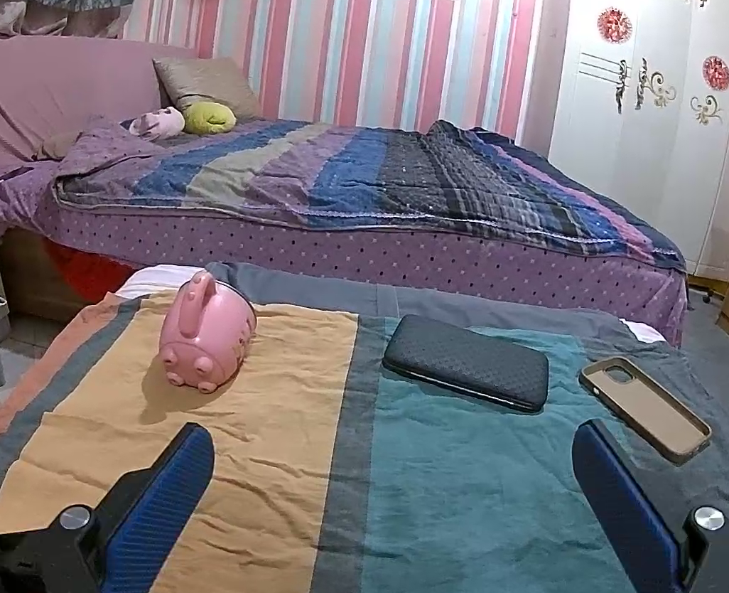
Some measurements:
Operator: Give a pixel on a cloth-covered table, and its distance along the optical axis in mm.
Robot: (262, 492), 261mm
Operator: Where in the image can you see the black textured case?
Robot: (468, 362)
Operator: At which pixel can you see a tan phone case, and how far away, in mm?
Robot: (646, 407), 356mm
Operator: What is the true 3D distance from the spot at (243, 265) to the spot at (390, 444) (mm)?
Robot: Around 314mm.
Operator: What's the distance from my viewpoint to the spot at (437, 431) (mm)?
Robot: Around 333mm.
